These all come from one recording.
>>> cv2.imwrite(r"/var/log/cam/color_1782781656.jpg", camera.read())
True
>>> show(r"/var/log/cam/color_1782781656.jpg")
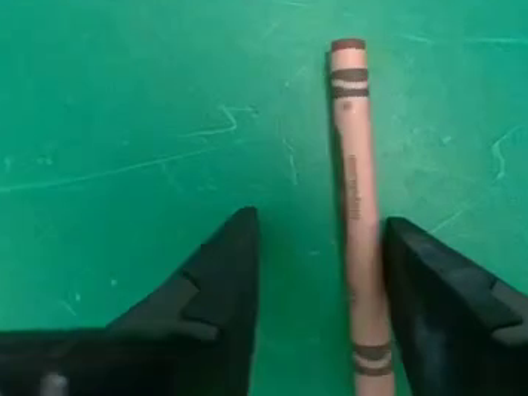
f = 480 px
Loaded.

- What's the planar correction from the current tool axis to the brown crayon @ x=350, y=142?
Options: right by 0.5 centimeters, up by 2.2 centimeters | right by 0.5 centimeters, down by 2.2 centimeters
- right by 0.5 centimeters, up by 2.2 centimeters
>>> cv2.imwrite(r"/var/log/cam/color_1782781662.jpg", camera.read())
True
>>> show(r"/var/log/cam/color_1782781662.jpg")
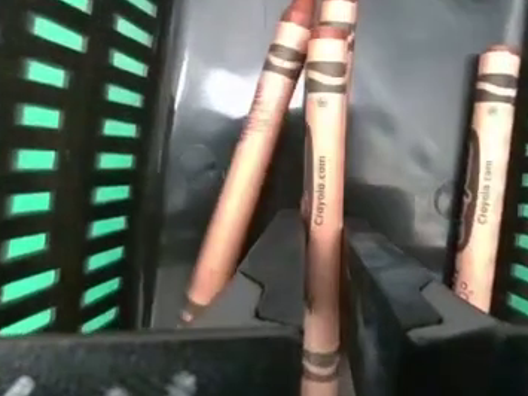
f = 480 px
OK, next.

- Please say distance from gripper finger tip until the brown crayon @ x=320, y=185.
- 1.7 centimeters.
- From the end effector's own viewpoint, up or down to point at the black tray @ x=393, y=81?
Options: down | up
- up
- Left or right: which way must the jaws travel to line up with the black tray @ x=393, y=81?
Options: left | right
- right
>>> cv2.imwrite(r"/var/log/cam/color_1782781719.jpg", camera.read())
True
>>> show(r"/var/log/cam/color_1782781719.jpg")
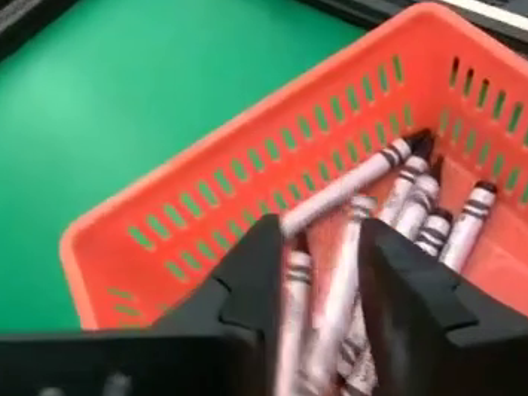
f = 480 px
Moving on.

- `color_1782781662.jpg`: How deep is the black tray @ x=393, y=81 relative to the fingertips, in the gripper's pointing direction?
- 2.3 centimeters.
